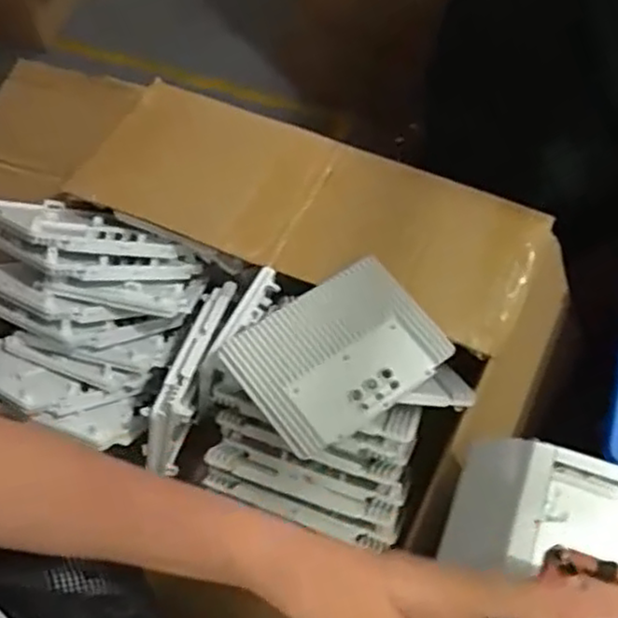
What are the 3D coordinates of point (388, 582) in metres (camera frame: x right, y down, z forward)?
(0.038, 0.128, 0.318)

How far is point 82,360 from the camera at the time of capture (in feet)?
2.332

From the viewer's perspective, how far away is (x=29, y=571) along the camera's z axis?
0.459 metres

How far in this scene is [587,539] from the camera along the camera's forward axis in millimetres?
522

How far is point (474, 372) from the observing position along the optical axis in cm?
68.6

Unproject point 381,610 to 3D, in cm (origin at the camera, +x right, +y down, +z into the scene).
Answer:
(3.4, 14.1, 31.7)

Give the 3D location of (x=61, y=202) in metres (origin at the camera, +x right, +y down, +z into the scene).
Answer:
(-0.262, -0.110, 0.779)

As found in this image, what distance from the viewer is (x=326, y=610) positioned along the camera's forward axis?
323 mm

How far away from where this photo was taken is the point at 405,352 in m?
0.654

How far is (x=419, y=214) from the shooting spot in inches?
31.30

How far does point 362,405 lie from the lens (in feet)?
2.037

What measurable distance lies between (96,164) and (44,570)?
552mm

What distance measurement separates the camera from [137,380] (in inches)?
29.00
